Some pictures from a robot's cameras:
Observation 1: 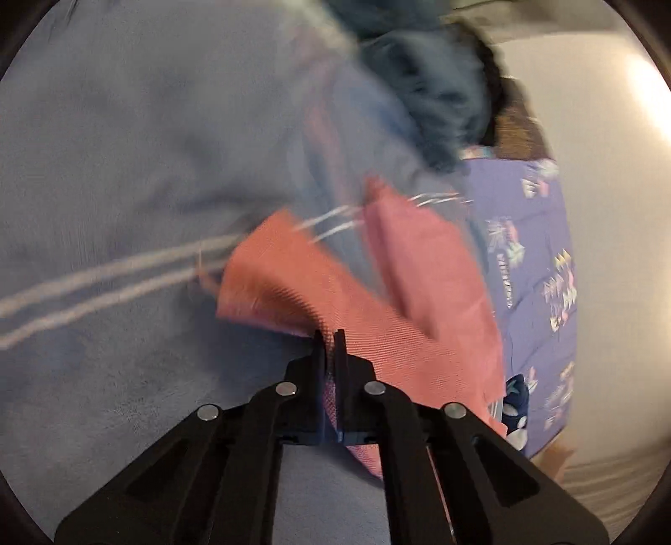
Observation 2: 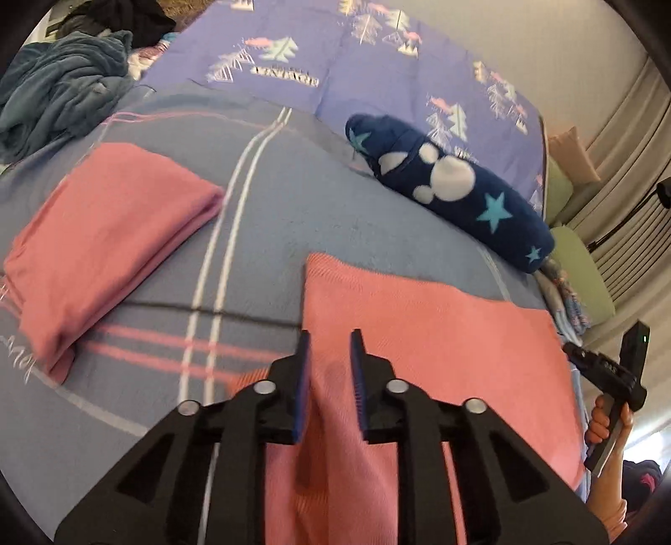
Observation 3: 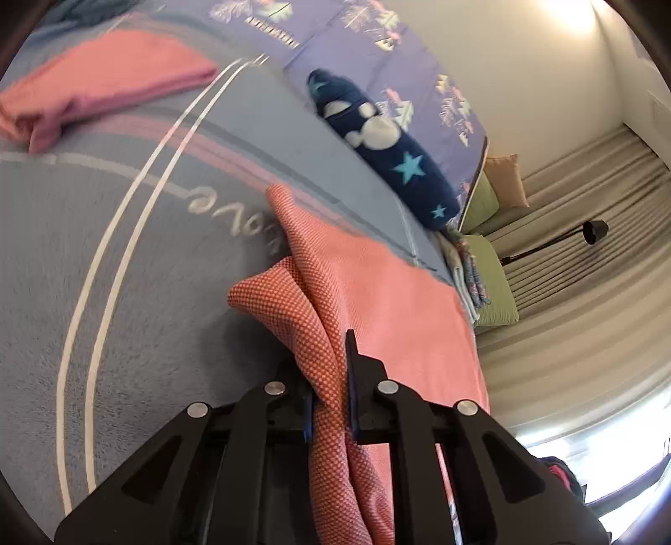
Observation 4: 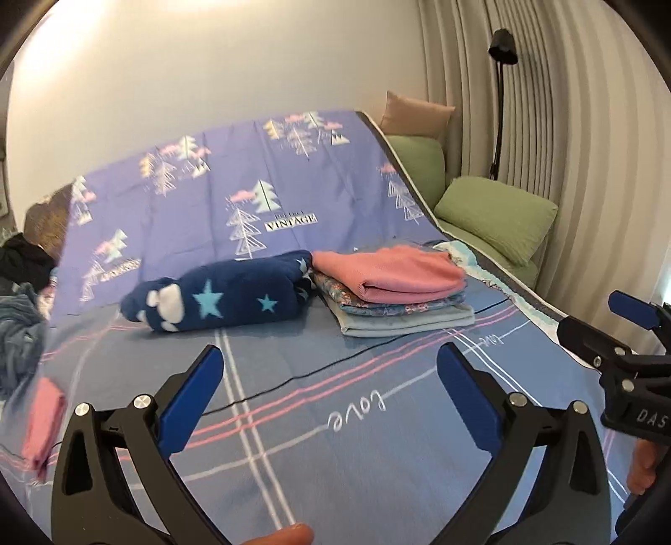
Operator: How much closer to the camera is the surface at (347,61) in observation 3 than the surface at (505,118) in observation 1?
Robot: 5.4in
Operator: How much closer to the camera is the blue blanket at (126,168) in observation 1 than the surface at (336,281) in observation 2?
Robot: 3.2in
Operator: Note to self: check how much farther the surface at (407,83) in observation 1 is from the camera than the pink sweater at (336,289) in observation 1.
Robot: around 8.9in
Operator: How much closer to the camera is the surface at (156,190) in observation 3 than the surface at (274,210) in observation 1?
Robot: 1.9in
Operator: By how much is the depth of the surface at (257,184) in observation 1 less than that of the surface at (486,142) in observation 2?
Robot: 22.1in
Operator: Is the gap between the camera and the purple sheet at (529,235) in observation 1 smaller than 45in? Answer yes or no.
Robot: yes
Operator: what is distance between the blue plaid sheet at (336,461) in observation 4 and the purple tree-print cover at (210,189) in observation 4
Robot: around 35.5in
